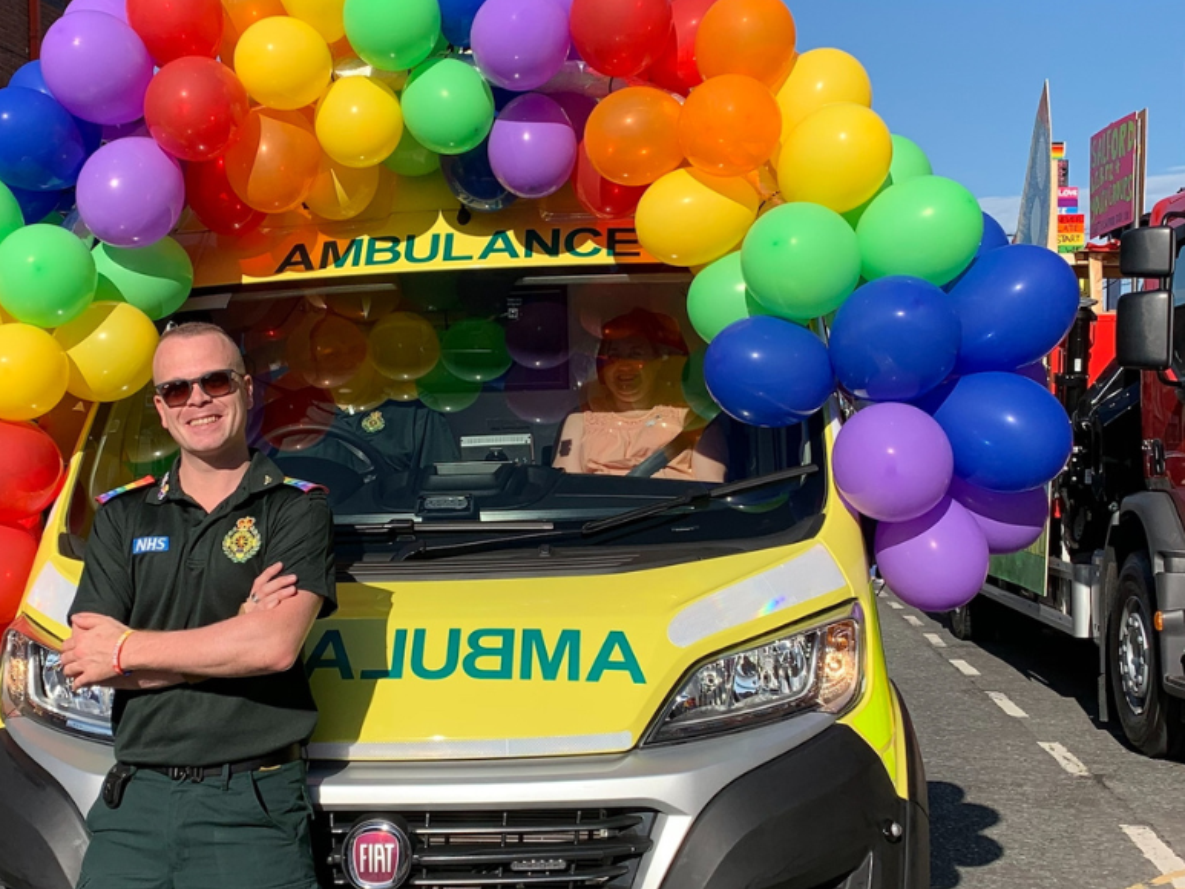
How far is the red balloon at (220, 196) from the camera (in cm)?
429.3
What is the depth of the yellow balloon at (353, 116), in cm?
415.2
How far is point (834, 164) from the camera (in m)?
3.859
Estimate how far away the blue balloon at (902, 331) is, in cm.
364.5
